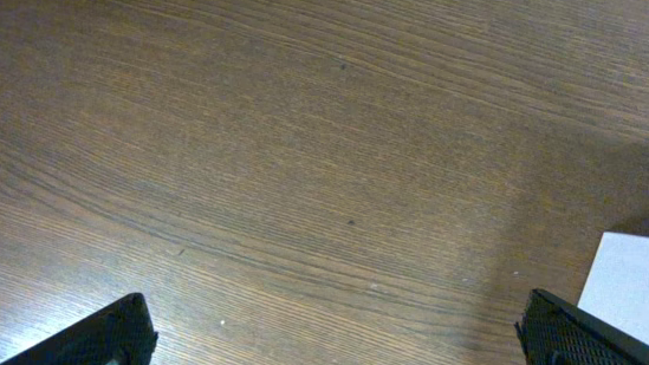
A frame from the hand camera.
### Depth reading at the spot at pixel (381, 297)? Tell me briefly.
Somewhere near 272 millimetres.

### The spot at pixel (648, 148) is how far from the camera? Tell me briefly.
I'd estimate 257 millimetres.

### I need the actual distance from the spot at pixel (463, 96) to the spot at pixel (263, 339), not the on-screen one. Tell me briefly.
My estimate is 228 millimetres.

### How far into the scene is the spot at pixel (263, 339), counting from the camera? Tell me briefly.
280 millimetres, roughly.

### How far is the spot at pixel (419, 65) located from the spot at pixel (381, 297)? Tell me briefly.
Around 170 millimetres.

